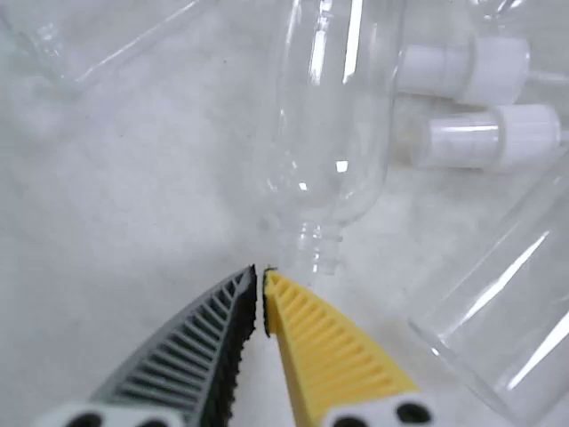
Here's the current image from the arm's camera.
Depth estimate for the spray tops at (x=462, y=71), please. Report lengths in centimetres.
15.5 cm

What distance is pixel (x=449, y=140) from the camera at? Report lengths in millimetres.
151 mm

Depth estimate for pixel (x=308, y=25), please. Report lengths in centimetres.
15.7 cm

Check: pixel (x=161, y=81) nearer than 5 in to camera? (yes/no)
No

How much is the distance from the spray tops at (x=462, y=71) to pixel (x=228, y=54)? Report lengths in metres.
0.091 m

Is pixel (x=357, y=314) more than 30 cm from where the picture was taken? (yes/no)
No

